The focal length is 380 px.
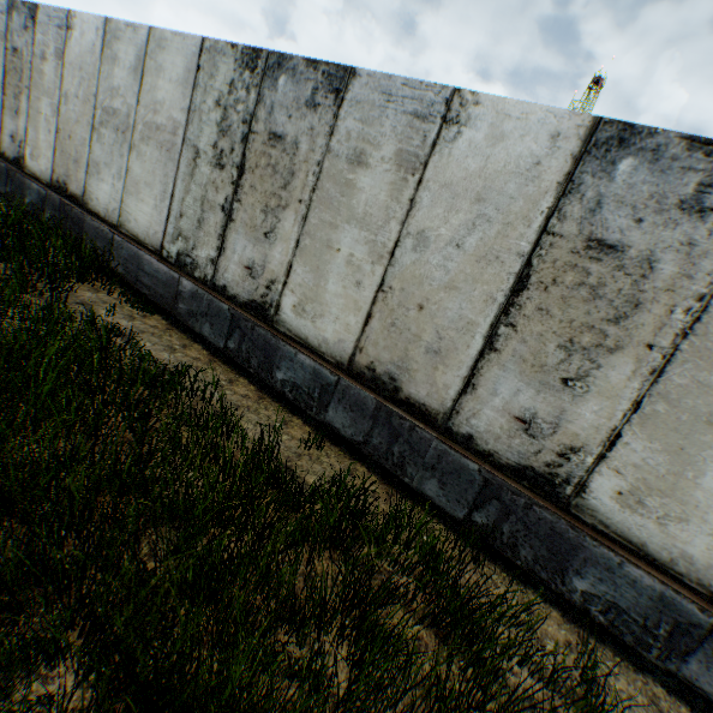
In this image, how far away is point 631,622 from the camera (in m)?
3.11

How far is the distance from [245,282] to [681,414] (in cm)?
466

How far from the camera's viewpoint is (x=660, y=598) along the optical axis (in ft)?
9.80

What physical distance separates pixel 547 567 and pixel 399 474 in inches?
61.0

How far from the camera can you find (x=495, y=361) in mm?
3485

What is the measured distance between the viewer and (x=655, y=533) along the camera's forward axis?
299cm

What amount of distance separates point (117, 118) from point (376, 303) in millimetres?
5506

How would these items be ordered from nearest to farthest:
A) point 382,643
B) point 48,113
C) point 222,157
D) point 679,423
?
point 382,643 < point 679,423 < point 222,157 < point 48,113

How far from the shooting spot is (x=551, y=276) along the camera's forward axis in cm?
317

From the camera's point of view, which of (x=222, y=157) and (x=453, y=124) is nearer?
(x=453, y=124)

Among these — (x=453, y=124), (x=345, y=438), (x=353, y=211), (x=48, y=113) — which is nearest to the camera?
(x=453, y=124)

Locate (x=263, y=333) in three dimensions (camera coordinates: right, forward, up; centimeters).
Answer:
(-118, 489, 30)

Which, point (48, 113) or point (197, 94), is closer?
point (197, 94)

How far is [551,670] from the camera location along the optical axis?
2675 mm

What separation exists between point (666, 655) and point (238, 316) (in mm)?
5360

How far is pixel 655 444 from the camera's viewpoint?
293 cm

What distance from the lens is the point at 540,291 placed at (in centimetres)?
322

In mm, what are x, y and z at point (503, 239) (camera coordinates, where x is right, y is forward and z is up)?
(1292, 3333, 1029)

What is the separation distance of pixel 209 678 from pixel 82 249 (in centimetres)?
626

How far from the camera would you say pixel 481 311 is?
3497 mm

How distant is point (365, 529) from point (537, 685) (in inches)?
62.1

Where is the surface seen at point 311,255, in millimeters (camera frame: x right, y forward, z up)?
(-516, 4422, 1171)
